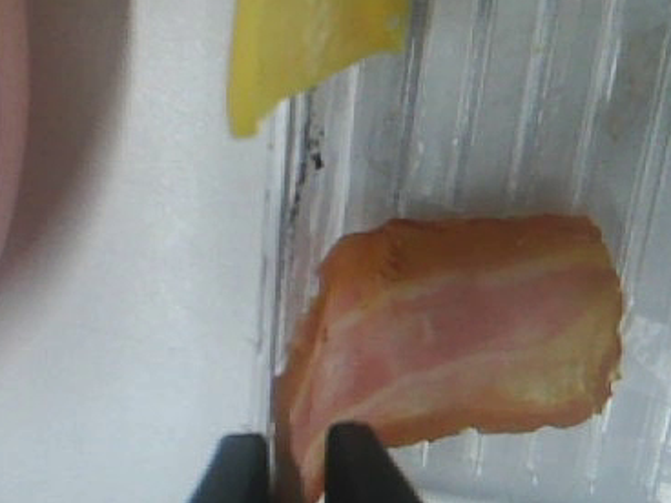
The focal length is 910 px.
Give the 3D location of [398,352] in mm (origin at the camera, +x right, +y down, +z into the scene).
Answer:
(11, 19, 168)

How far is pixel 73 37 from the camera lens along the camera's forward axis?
0.173 metres

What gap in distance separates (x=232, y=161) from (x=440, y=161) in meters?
0.040

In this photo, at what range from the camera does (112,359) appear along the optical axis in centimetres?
19.3

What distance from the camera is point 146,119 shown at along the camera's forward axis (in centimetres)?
17.6

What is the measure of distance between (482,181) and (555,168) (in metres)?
0.013

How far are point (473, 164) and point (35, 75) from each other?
87mm

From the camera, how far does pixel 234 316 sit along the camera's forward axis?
18.7cm

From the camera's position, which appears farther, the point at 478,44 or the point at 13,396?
the point at 13,396

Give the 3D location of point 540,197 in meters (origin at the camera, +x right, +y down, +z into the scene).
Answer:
(0.038, -0.010, 0.172)

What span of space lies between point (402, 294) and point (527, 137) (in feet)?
0.120

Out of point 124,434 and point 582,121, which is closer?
point 582,121

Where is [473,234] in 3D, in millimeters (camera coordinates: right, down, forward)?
(25, -3, 169)

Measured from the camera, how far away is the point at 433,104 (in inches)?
6.67

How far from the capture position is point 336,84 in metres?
0.169

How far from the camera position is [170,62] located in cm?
17.3

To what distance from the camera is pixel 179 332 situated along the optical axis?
18.9 centimetres

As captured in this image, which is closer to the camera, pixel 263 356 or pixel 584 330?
pixel 584 330

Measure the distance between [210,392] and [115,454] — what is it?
2.8 cm

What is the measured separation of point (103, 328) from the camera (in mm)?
191
